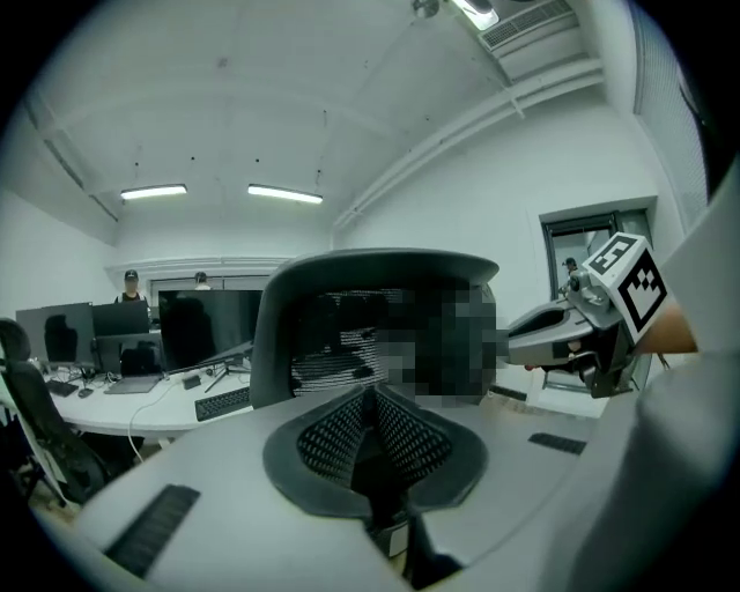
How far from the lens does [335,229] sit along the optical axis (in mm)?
4033

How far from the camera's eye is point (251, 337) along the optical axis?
35.35 inches

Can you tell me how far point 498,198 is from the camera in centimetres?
149.7

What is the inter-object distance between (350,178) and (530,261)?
10.680 feet

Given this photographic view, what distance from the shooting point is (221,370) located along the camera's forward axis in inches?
30.85

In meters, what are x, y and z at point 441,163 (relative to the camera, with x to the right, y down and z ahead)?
(0.974, -1.858, 1.985)

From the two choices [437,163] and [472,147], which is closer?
[472,147]

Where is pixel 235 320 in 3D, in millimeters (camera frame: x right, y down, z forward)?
(-742, 131, 811)

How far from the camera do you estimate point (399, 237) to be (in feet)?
9.136

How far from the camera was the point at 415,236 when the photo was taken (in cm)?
251.6

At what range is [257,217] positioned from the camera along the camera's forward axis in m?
3.250

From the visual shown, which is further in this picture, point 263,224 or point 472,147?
point 263,224

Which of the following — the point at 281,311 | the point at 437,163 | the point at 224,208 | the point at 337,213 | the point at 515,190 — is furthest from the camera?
the point at 337,213

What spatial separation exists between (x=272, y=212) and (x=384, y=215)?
2.534m

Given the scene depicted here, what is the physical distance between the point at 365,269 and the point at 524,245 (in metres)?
2.035

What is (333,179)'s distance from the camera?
3021 millimetres

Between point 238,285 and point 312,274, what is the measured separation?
4.537m

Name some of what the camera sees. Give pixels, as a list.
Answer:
- backrest (346, 311)
